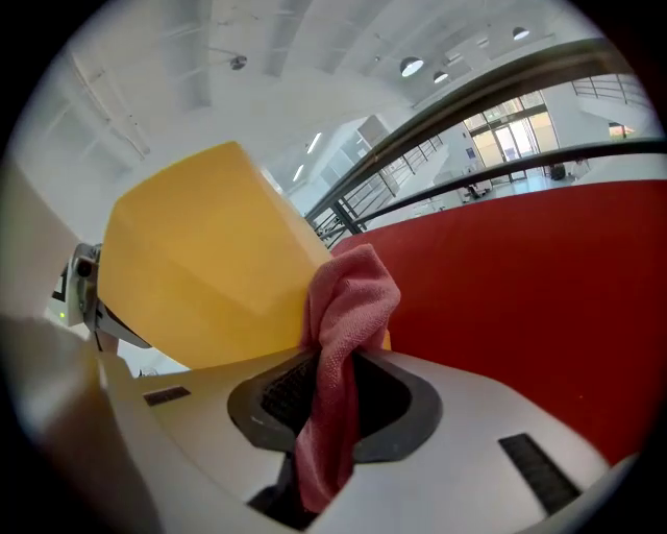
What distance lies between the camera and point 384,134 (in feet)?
11.530

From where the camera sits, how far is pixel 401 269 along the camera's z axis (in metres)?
0.336

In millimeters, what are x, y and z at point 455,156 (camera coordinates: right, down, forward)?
(4123, -3835, 4020)

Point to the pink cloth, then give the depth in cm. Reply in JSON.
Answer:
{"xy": [349, 304], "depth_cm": 10.9}

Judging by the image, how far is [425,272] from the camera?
0.278 meters

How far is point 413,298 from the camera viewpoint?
0.259 metres

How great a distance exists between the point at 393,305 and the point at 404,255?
0.294m

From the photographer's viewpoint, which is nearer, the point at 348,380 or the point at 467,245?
the point at 348,380

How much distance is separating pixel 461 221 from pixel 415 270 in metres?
0.163

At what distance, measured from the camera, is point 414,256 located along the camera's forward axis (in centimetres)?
33.6

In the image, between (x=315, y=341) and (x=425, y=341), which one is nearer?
(x=315, y=341)

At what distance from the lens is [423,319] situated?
0.216 meters

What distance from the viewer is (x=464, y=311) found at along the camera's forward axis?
178 millimetres

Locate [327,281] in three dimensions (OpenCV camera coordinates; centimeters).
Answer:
(-0.7, 1.1, 11.8)

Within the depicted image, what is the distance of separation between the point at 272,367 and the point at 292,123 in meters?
3.348

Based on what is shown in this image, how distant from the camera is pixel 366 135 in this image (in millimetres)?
3748

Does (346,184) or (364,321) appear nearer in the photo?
(364,321)
